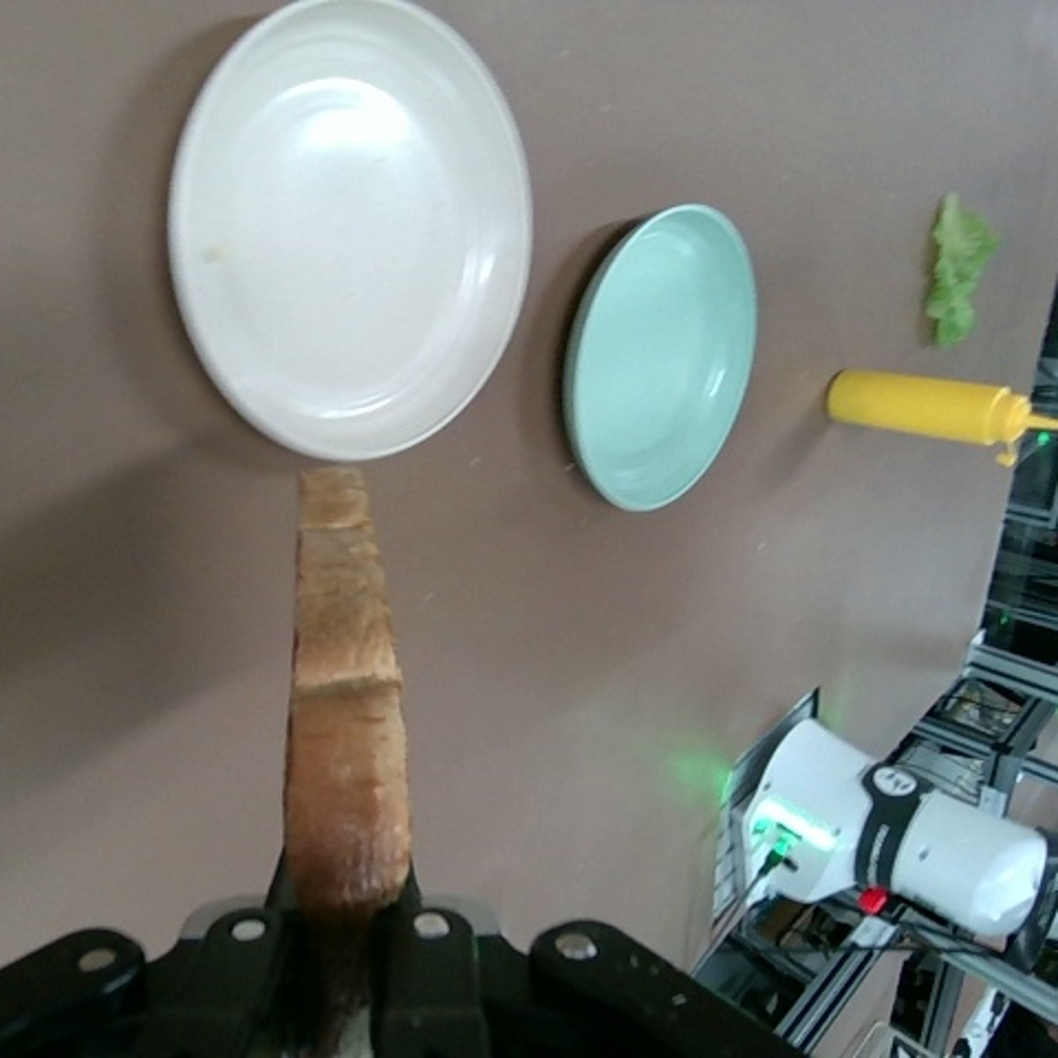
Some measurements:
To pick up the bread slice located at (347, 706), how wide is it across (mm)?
about 17 millimetres
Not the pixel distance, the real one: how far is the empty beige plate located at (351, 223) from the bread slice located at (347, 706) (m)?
about 0.316 metres
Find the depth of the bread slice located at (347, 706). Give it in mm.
about 133 millimetres
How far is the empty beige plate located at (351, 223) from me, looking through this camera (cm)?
about 39.7 centimetres
